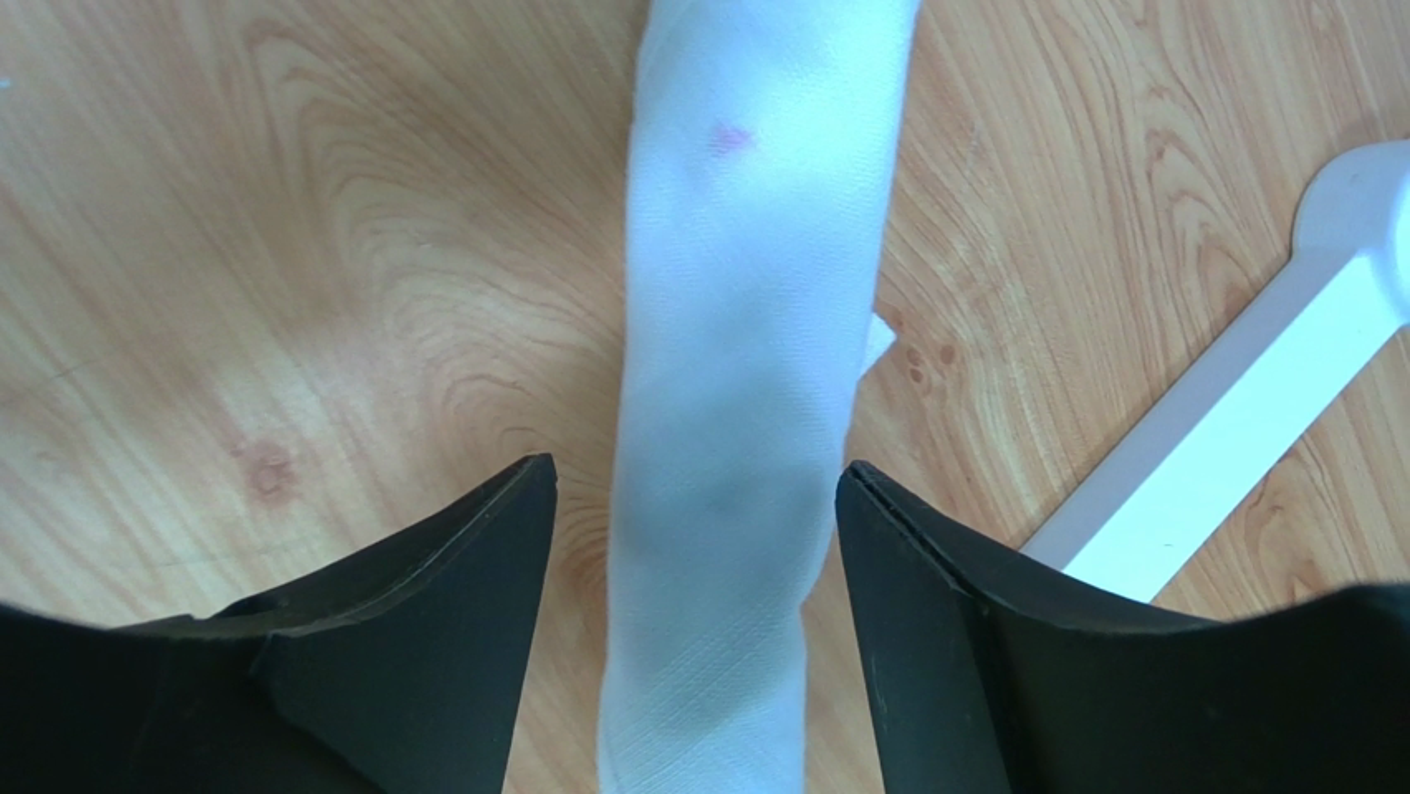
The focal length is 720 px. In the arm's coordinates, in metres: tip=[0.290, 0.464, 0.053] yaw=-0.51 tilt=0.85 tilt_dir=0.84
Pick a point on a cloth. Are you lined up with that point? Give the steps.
Cloth: pixel (770, 75)
Spot straight below the gripper: (691, 475)
Offset right in the picture ≈ 0.016 m
Offset up in the picture ≈ 0.082 m
Picture right, in the arm's axes = (cos(yaw), sin(yaw)) = (cos(-0.51), sin(-0.51)) = (0.873, -0.488)
Picture up, in the arm's axes = (-sin(yaw), cos(yaw)) = (0.488, 0.873)
Move = offset right * picture right + offset up * picture up = 0.016 * (0.873, -0.488) + 0.082 * (0.488, 0.873) = (0.054, 0.064) m
New position = tip + move = (0.290, 0.464) + (0.054, 0.064) = (0.344, 0.528) m
Length of the move = sqrt(0.054^2 + 0.064^2) = 0.084 m
Lined up (within 0.02 m)? 0.084 >= 0.02, so no
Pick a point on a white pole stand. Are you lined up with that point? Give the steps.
White pole stand: pixel (1187, 463)
Spot straight below the gripper: (691, 475)
Offset right in the picture ≈ 0.149 m
Offset up in the picture ≈ -0.006 m
Picture right, in the arm's axes = (cos(yaw), sin(yaw)) = (cos(-0.51), sin(-0.51)) = (0.873, -0.488)
Picture up, in the arm's axes = (-sin(yaw), cos(yaw)) = (0.488, 0.873)
Move = offset right * picture right + offset up * picture up = 0.149 * (0.873, -0.488) + (-0.006) * (0.488, 0.873) = (0.127, -0.078) m
New position = tip + move = (0.290, 0.464) + (0.127, -0.078) = (0.417, 0.386) m
Length of the move = sqrt(0.127^2 + (-0.078)^2) = 0.149 m
Lined up (within 0.02 m)? 0.149 >= 0.02, so no
